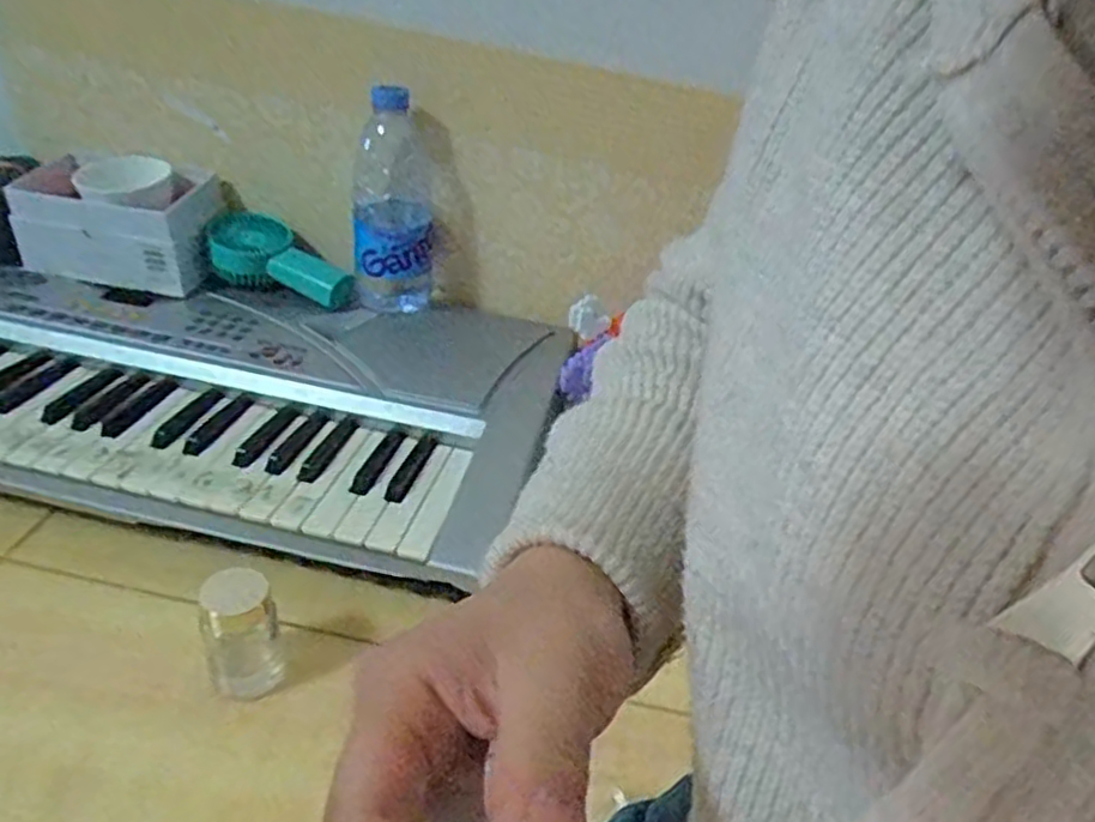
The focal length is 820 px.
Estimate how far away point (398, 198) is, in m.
0.722
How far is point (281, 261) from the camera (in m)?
0.781
